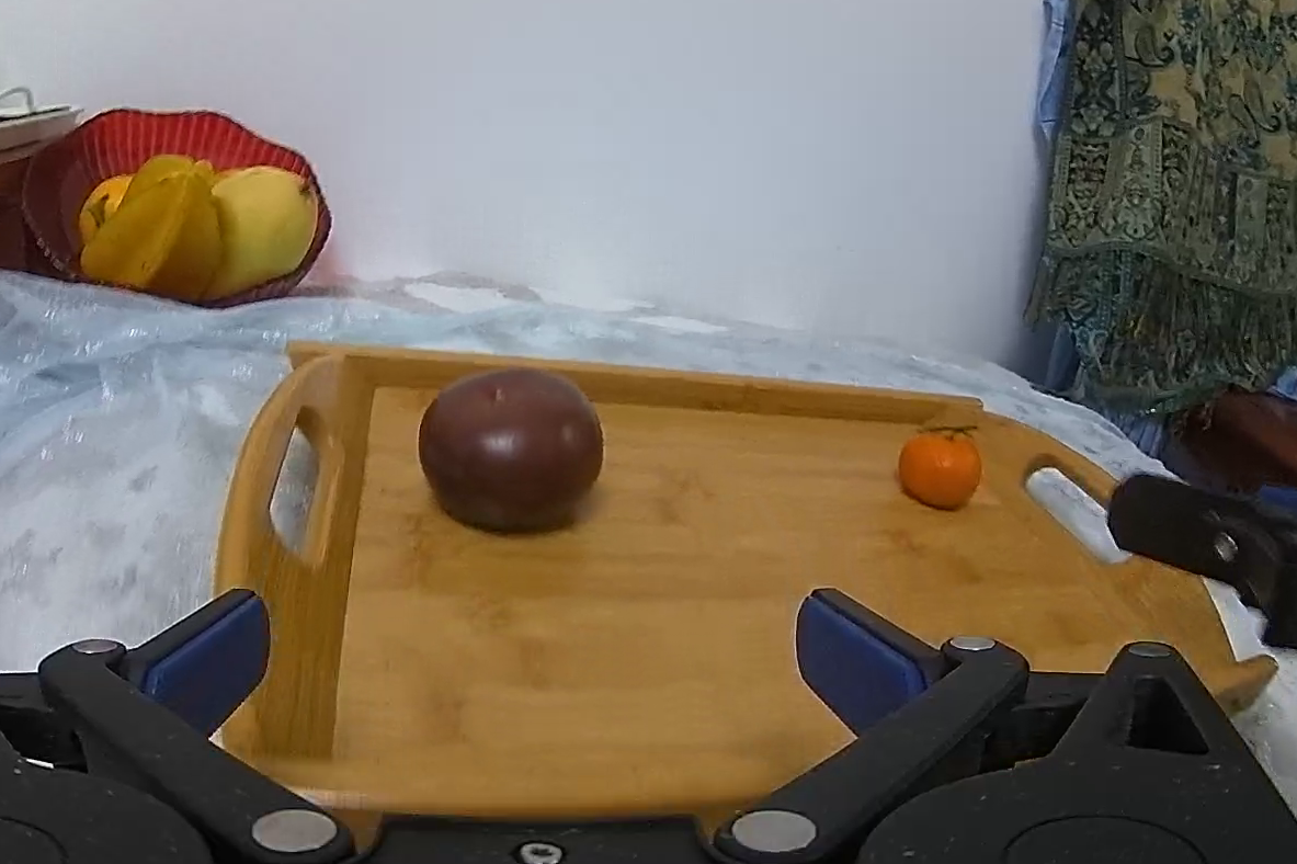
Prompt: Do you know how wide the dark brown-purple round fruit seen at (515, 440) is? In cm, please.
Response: 6.4 centimeters.

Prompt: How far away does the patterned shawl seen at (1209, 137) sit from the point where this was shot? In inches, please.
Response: 24.4 inches.

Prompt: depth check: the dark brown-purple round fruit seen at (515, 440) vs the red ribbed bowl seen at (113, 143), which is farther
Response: The red ribbed bowl.

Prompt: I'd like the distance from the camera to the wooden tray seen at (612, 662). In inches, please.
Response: 9.2 inches.

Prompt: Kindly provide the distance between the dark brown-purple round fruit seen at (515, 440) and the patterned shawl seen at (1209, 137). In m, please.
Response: 0.850 meters.

